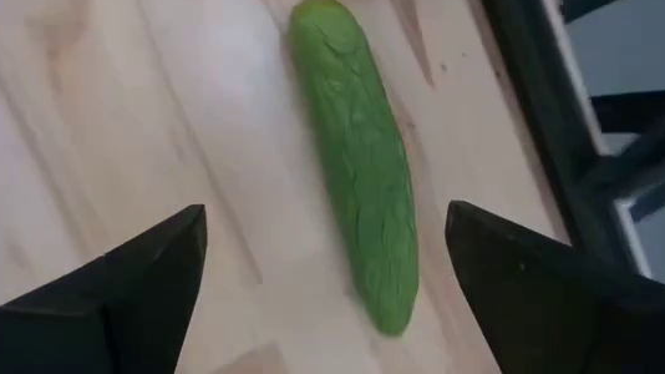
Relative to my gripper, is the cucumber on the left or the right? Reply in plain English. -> In the photo, the cucumber is found to the right of the gripper.
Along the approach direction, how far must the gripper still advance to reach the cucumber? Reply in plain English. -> The approach-axis offset between the TCP and the cucumber is 3.0 inches.
